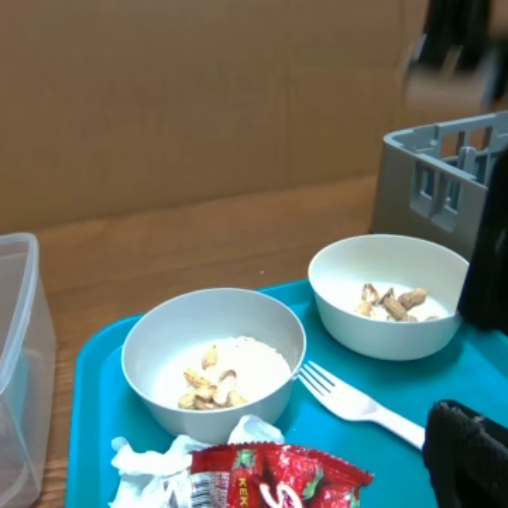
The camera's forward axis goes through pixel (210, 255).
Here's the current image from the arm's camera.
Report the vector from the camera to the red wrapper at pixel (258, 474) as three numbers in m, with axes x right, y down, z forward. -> 0.021, 0.092, 0.193
